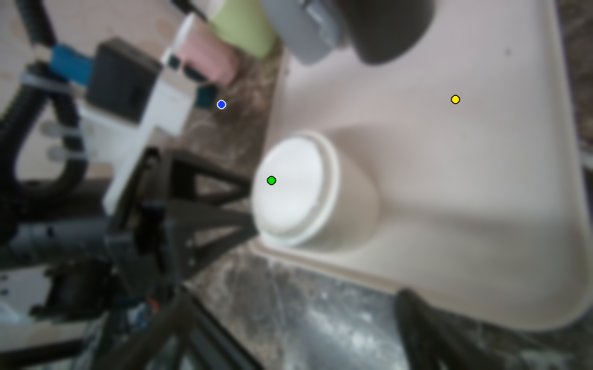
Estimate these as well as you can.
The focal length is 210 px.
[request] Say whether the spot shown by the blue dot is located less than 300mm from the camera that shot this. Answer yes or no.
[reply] no
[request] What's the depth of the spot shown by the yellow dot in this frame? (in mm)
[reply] 168
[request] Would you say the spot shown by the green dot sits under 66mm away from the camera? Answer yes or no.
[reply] no
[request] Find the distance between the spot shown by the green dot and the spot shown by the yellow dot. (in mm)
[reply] 160
